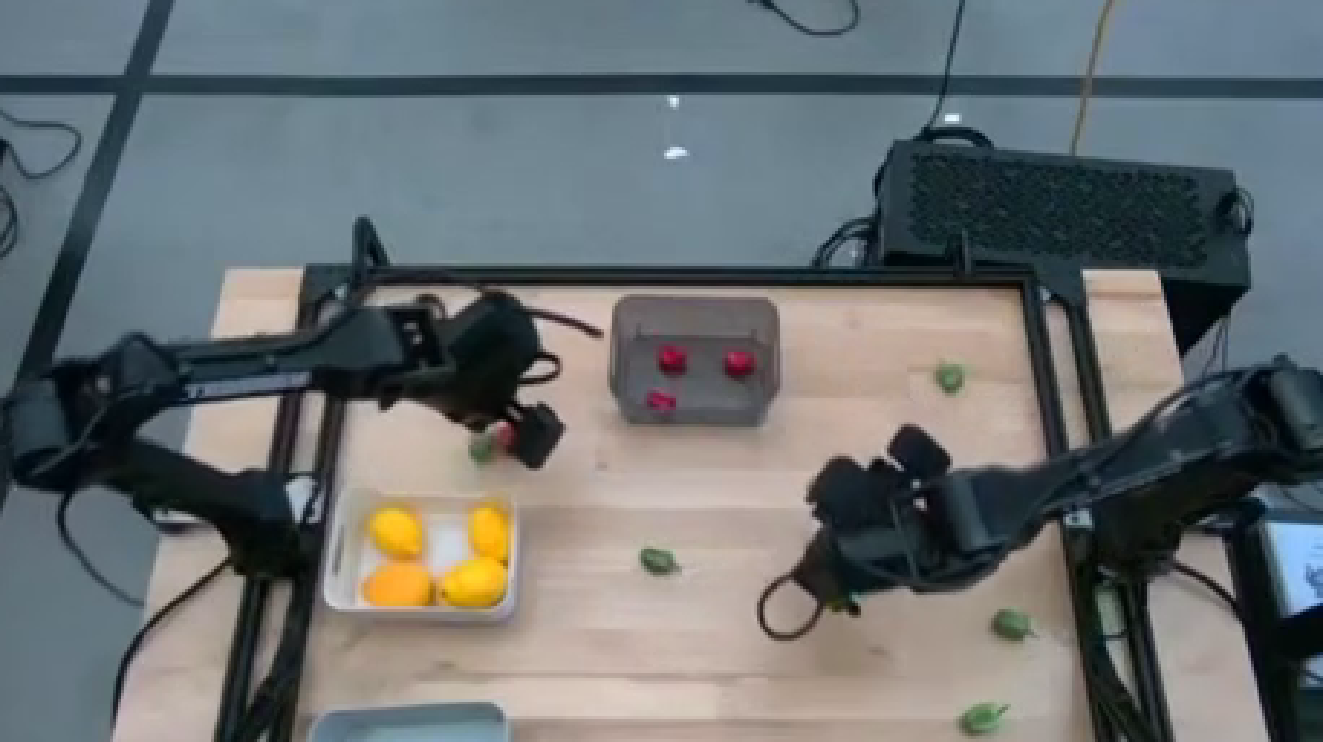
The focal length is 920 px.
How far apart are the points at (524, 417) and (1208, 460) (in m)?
0.584
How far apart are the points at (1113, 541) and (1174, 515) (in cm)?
8.5
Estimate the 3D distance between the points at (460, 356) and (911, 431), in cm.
42.2
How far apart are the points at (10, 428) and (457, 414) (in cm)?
34.9
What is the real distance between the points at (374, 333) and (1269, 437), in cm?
70.5
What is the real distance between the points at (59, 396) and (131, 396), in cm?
7.4
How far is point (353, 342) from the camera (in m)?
0.759
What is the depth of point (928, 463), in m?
0.871
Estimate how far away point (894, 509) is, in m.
0.754
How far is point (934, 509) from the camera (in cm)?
72.4
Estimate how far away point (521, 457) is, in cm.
89.4
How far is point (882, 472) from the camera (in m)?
0.875
